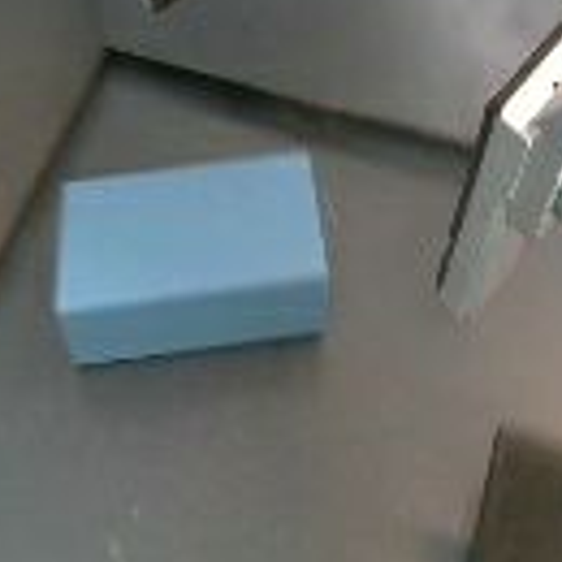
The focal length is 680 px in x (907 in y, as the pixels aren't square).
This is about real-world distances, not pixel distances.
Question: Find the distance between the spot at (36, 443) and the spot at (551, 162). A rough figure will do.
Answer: About 8 inches

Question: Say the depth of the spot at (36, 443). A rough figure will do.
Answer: About 10 inches

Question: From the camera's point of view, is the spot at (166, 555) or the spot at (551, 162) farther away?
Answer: The spot at (166, 555)

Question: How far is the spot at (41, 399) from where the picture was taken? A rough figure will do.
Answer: About 10 inches

